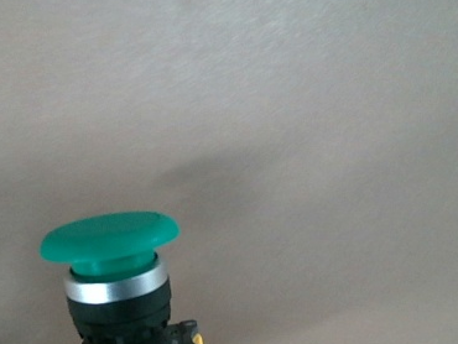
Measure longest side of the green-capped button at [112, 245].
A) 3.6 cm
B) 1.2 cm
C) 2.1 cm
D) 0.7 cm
A

